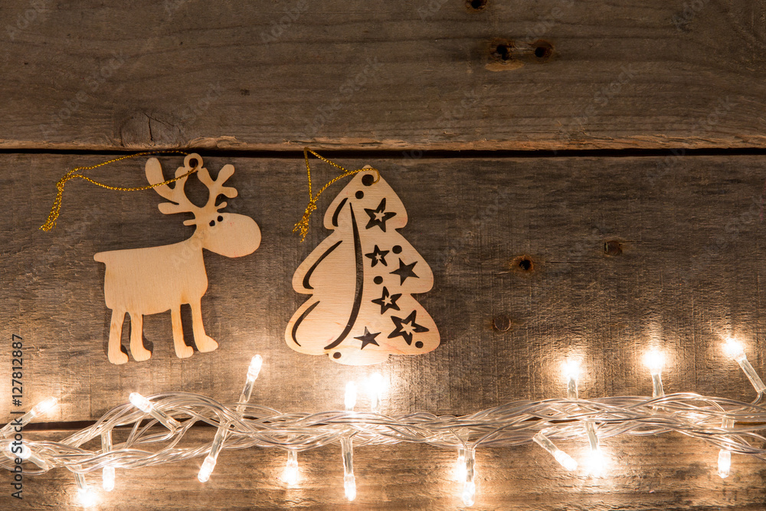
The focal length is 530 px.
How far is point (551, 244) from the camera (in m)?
0.219
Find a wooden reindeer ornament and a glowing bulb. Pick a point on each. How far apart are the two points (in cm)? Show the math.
Wooden reindeer ornament: pixel (173, 263), depth: about 21.3 cm
Glowing bulb: pixel (348, 468), depth: about 20.2 cm
Offset across the image: about 10.6 cm
Depth offset = 21.3 - 20.2 = 1.1 cm
Straight-line distance = sqrt(offset across the image^2 + depth offset^2) = sqrt(10.6^2 + 1.1^2) = 10.7 cm
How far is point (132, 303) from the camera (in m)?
0.212
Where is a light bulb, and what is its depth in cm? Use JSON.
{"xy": [250, 381], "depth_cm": 20.9}
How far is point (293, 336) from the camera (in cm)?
21.4
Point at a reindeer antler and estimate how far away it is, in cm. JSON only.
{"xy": [169, 191], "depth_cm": 21.6}
